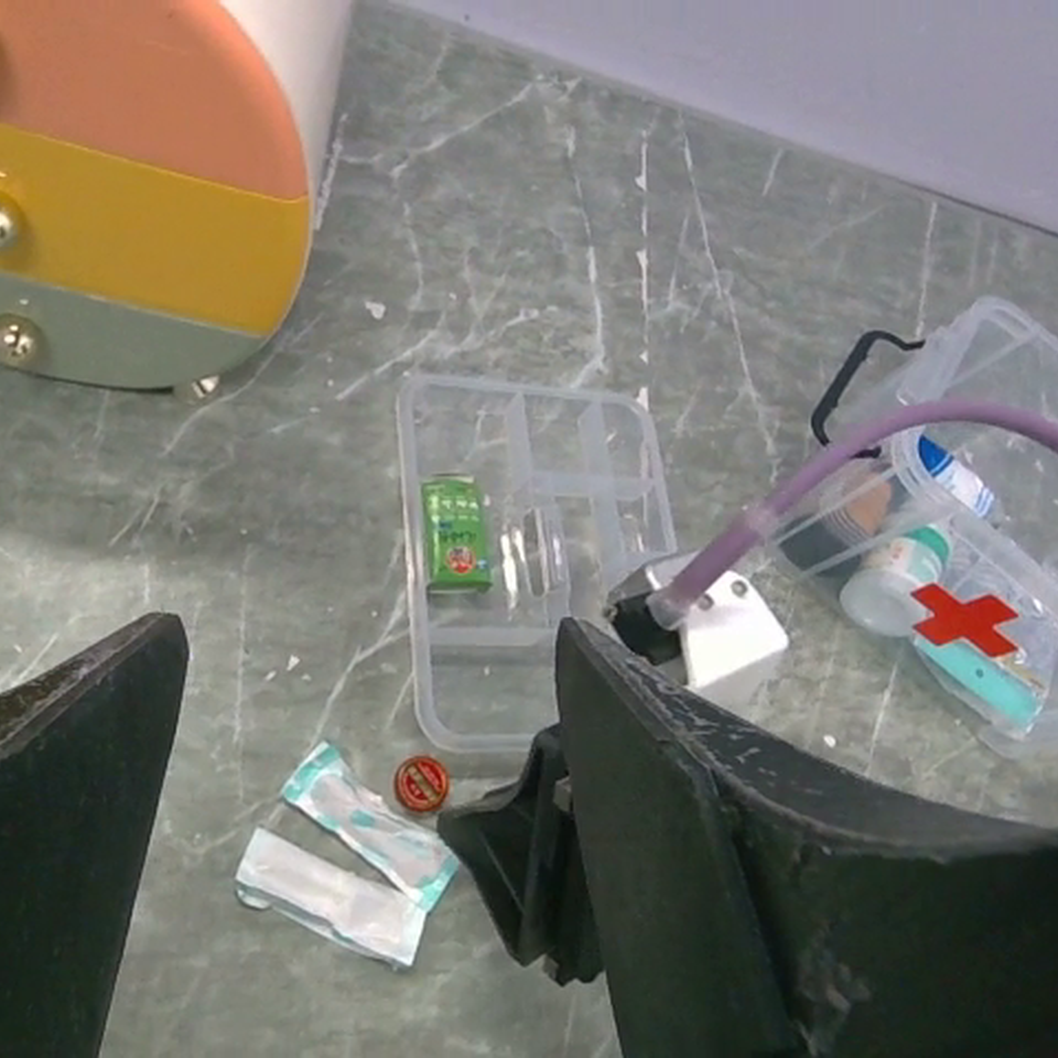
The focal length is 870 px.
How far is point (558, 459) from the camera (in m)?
0.512
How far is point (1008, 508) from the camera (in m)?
0.599
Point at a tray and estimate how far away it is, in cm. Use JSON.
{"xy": [527, 552], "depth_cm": 48.3}
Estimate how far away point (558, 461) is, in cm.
51.2
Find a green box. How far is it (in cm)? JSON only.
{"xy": [457, 534], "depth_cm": 44.8}
